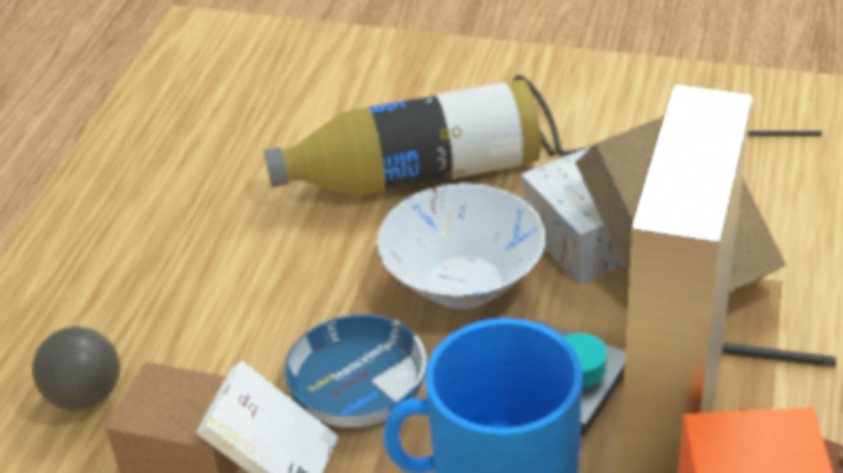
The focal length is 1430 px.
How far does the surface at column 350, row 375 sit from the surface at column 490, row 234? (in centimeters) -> about 16.2 cm
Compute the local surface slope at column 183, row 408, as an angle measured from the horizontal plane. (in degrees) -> about 0 deg
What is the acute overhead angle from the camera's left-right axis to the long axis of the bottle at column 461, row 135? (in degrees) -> about 13 deg
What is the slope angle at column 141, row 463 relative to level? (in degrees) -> about 90 deg
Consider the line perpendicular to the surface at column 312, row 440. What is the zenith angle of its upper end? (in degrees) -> about 44 deg
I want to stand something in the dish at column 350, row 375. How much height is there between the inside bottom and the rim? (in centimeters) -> about 1.6 cm
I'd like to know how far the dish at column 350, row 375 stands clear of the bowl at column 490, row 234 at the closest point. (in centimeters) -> about 2.5 cm
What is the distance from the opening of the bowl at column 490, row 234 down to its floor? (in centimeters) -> about 4.3 cm
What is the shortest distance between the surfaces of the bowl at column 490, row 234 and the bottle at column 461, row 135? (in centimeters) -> about 4.3 cm
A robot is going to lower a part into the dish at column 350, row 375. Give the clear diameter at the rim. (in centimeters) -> about 9.1 cm
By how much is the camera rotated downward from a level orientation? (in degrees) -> about 41 deg
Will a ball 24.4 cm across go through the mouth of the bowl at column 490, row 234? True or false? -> false
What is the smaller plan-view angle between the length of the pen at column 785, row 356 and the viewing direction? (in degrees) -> about 73 deg
